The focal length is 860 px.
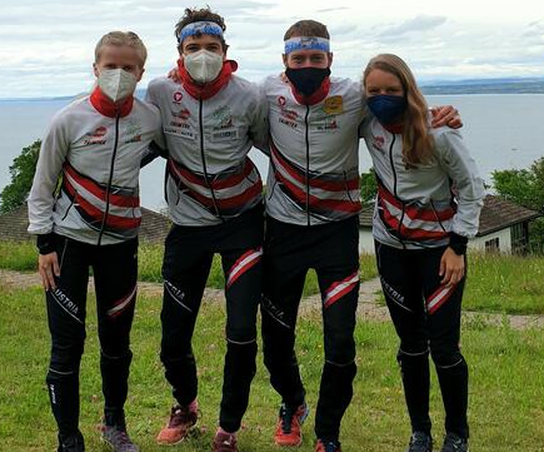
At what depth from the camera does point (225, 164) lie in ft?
15.1

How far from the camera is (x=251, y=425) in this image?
5.52 metres

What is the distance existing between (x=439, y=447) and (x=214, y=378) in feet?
7.13

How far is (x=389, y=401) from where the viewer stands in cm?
610

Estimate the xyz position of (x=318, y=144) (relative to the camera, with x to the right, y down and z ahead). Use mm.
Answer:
(244, -429, 4510)

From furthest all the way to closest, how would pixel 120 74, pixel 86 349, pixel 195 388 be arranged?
pixel 86 349
pixel 195 388
pixel 120 74

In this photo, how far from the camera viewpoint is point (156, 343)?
26.1 feet

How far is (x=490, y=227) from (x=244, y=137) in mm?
44160

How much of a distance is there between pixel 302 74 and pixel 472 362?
3755 millimetres

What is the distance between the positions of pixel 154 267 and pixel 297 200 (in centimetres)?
870

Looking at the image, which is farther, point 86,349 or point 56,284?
point 86,349

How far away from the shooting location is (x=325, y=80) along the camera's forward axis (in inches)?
177

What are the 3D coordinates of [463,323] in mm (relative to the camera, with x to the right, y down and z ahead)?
(2082, 1061, 9288)

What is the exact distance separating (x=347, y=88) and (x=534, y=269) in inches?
357

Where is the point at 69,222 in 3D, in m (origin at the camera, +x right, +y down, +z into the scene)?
(-1.04, -0.02, 4.42)

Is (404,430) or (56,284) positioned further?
(404,430)

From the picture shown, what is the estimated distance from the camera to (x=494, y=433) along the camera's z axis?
5.36 m

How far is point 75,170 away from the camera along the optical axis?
4.41 meters

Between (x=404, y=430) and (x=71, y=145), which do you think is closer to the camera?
(x=71, y=145)

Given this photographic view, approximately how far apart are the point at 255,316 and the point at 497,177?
6400cm

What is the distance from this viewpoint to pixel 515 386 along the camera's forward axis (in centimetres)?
647

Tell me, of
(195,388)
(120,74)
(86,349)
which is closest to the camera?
(120,74)

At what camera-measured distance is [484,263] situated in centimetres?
1355
